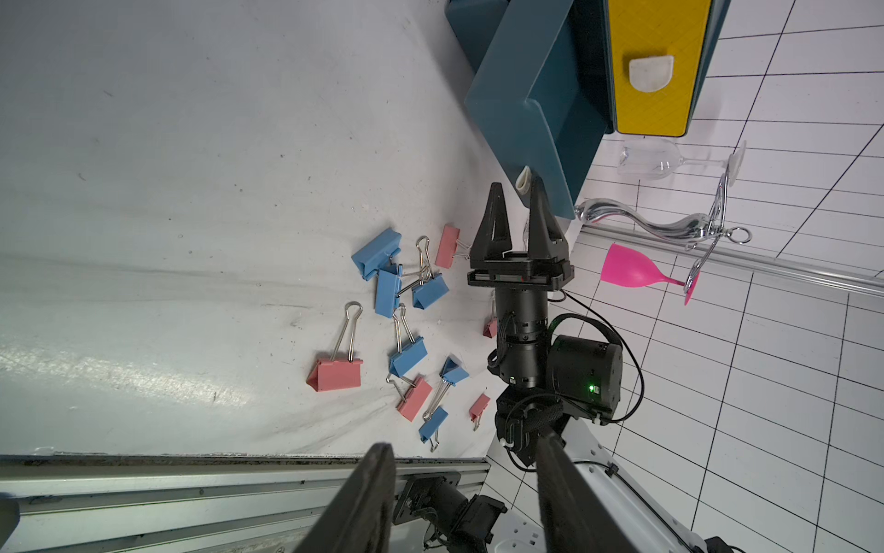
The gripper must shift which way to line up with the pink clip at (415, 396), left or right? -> Left
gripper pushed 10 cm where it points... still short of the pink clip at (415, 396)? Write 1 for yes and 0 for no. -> 1
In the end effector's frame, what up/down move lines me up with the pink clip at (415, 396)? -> 24.8 cm down
